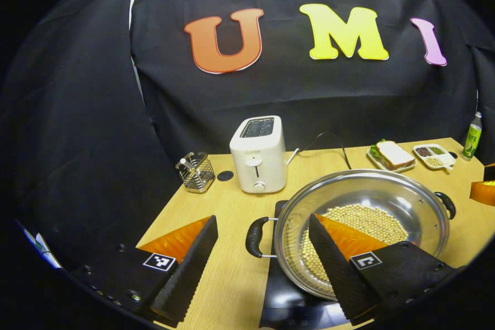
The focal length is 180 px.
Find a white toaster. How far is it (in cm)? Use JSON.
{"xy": [256, 142], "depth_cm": 37.8}
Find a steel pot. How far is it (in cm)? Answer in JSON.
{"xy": [378, 189], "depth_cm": 27.1}
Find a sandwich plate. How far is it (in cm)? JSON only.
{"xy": [378, 163], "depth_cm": 45.8}
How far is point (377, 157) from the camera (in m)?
0.477
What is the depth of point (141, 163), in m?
0.572
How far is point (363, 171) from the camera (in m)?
0.281
